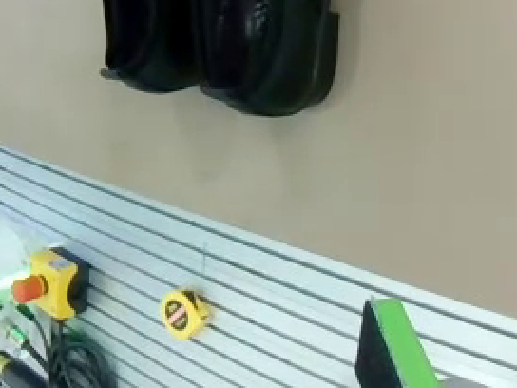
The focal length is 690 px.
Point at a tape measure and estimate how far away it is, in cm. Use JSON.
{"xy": [185, 310], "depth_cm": 81.0}
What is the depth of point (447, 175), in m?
0.442
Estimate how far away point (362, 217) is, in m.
0.495
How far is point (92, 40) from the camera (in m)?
0.694
